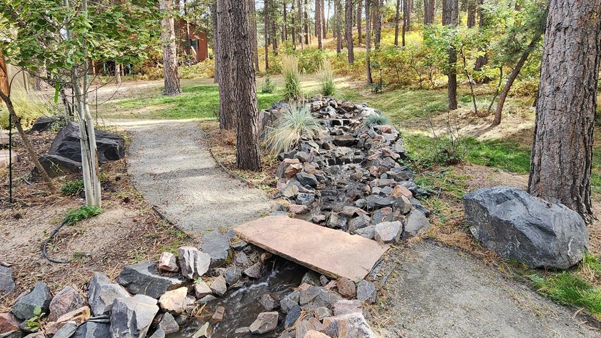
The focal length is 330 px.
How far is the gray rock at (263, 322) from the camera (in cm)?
197.9
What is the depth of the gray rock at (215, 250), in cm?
259.0
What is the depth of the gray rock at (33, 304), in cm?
198.8
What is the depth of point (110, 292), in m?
2.062
